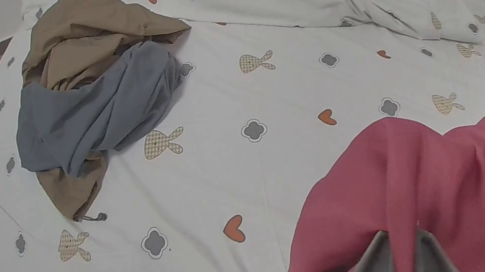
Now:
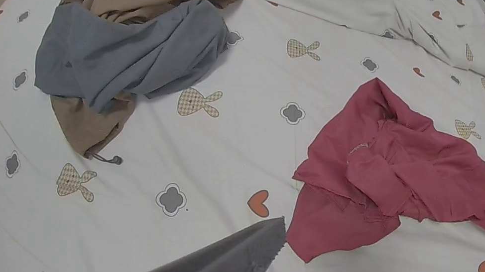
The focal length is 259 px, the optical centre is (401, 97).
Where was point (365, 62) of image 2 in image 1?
[323, 58]
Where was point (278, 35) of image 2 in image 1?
[230, 54]
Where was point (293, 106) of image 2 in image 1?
[254, 123]
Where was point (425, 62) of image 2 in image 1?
[391, 42]
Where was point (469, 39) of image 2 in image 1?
[434, 6]
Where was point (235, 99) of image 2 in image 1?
[196, 130]
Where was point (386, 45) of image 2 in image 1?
[345, 35]
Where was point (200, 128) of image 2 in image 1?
[168, 167]
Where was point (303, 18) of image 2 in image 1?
[253, 30]
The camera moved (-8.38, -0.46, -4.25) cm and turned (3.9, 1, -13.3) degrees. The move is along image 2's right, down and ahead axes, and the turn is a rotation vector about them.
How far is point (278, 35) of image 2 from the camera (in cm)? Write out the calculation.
Match in image 1: (230, 54)
Lens distortion: too large to triangulate
Depth by eye ≈ 57.5 cm
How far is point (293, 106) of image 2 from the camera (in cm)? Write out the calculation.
Match in image 1: (254, 123)
Lens distortion: too large to triangulate
Depth by eye ≈ 48.9 cm
